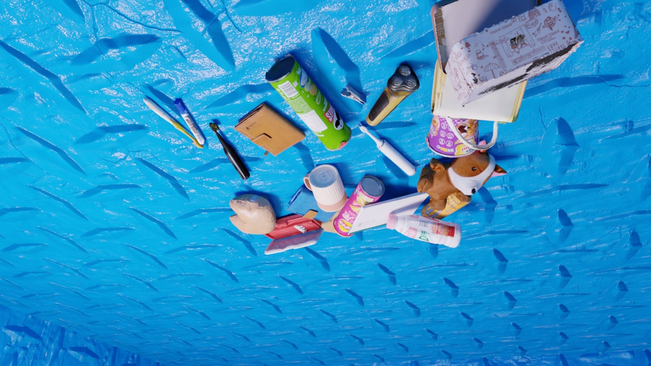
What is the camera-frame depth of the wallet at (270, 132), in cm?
107.8
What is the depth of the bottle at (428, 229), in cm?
127.2
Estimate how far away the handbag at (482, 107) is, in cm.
88.6
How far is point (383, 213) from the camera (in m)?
1.28
